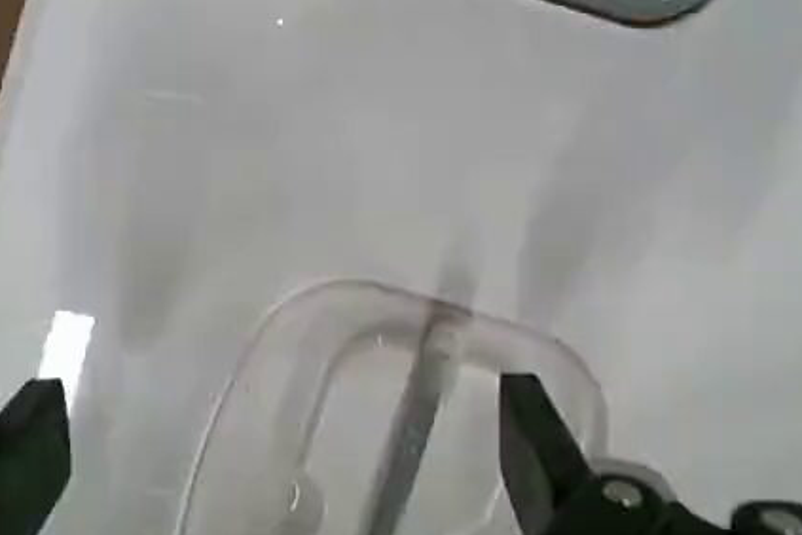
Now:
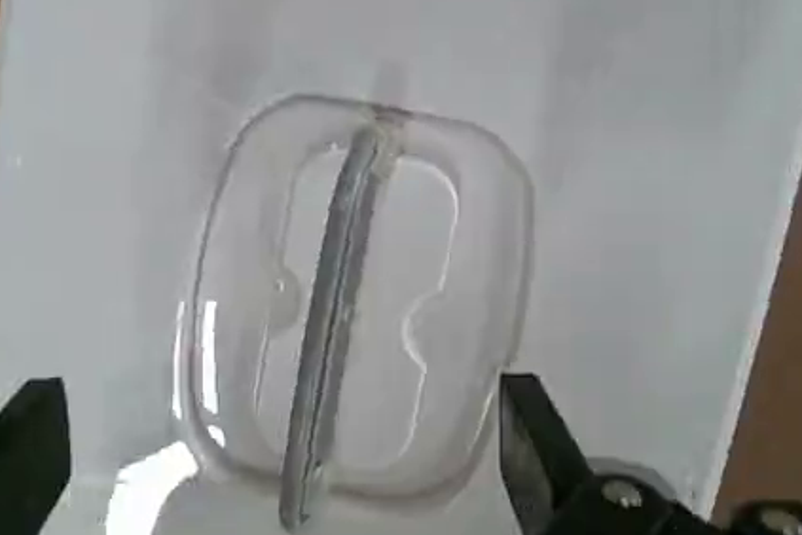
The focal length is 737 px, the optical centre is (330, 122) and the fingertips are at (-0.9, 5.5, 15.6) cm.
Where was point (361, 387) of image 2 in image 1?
out of view
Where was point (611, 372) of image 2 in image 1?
out of view
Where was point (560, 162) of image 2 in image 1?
[644, 388]
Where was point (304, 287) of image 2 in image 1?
[325, 499]
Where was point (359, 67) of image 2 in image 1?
[423, 254]
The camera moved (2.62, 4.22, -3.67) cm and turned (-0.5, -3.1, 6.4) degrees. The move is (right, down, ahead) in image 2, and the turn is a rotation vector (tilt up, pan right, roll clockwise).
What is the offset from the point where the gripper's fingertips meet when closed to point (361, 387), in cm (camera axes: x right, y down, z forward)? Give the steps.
Same point in image 1: out of view, so can't triangulate
Depth ≈ 22.2 cm
Right of the camera = (x - centre x) · depth / focal length = (361 - 330) · 22.2 / 737 = 0.9 cm
Down from the camera = (y - centre y) · depth / focal length = (387 - 122) · 22.2 / 737 = 8.0 cm
From the fingertips = (right, down, depth) - fingertips = (0.9, 8.0, 22.2) - (-0.9, 5.5, 15.6) = (1.8, 2.5, 6.6) cm
Between the fingers? no
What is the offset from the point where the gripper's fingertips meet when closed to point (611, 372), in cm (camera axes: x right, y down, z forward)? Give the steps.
Same point in image 1: out of view, so can't triangulate
Depth ≈ 21.8 cm
Right of the camera = (x - centre x) · depth / focal length = (611 - 330) · 21.8 / 737 = 8.3 cm
Down from the camera = (y - centre y) · depth / focal length = (372 - 122) · 21.8 / 737 = 7.4 cm
From the fingertips = (right, down, depth) - fingertips = (8.3, 7.4, 21.8) - (-0.9, 5.5, 15.6) = (9.2, 1.9, 6.2) cm
Between the fingers? no
